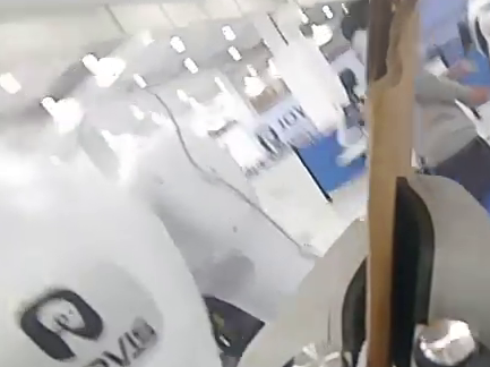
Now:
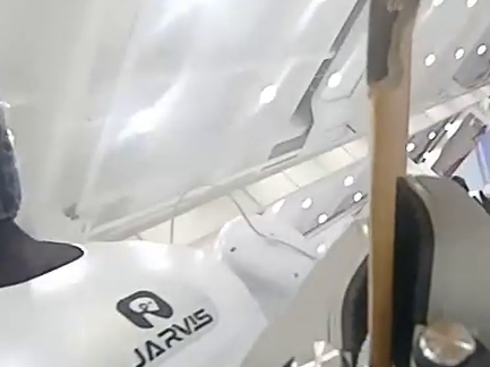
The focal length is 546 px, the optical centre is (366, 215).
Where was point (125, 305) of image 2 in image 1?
[32, 318]
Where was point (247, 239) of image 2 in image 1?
[180, 169]
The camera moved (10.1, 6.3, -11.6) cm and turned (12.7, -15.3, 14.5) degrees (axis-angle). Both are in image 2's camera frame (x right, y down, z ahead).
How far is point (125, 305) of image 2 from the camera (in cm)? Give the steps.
In image 1: (32, 318)
Lens distortion: too large to triangulate
Estimated depth: about 35.5 cm
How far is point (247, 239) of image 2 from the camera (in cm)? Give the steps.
In image 1: (180, 169)
Lens distortion: small
With the camera's turn undone = (180, 169) rotated by (-12.7, 15.3, -14.5) degrees = (340, 318)
Shift in x = 340 - 247 = 93 px
Pixels from centre = 340 - 366 = -26 px
Depth = (focal length * move right - pixels from centre * move ahead) / shift = (546 * 10.1 - (-26) * (-11.6)) / 93 = (5514.6 - 301.6) / 93 = 5213 / 93 = 56.1 cm
